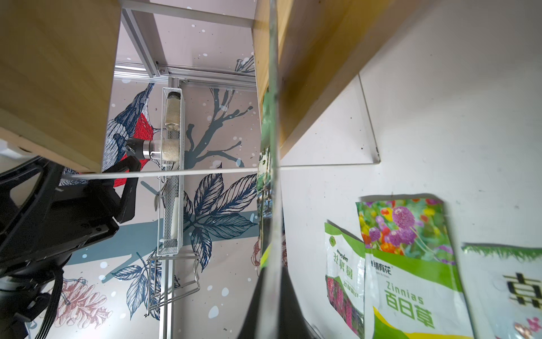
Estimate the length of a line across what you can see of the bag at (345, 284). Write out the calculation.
True size: about 15.5 cm
Edge pixels: (344, 230), (347, 324)
Apparent size = sqrt((347 - 344)^2 + (324 - 230)^2) = 94 px
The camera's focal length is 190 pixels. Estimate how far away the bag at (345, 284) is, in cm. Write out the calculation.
Distance from the camera = focal length * true size / apparent size = 190 * 15.5 / 94 = 31.3 cm
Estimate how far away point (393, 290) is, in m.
0.24
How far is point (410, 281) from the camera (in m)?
0.21
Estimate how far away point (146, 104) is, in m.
0.65
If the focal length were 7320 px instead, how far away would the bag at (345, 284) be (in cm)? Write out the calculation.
Distance from the camera = focal length * true size / apparent size = 7320 * 15.5 / 94 = 1207.0 cm
